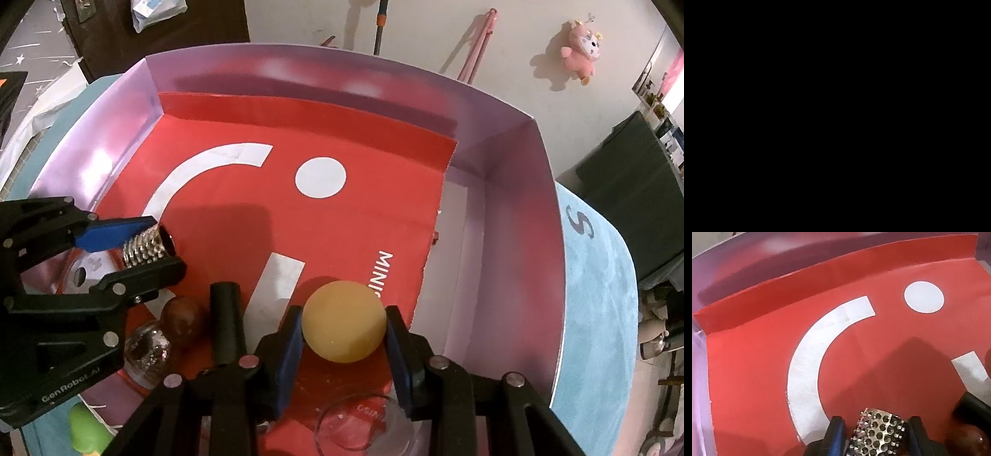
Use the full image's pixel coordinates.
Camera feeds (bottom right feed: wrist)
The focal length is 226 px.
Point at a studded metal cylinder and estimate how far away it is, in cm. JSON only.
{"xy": [877, 447], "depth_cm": 10.2}
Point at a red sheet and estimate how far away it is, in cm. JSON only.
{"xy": [877, 355], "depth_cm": 14.8}
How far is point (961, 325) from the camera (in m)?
0.159
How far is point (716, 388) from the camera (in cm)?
13.2
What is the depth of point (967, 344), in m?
0.153
